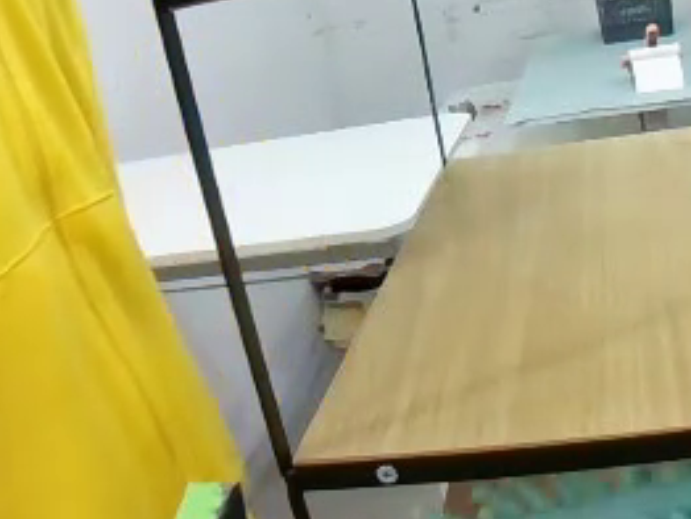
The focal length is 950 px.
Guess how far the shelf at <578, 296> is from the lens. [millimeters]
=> About 418 mm from the camera.
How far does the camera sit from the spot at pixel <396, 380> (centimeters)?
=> 38.1 cm, roughly.
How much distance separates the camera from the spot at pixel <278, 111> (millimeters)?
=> Roughly 3039 mm from the viewpoint.
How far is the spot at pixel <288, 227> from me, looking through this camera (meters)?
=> That's 1.155 m.
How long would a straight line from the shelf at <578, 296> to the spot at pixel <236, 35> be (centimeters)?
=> The distance is about 245.9 cm.
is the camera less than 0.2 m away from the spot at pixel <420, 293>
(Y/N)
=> N
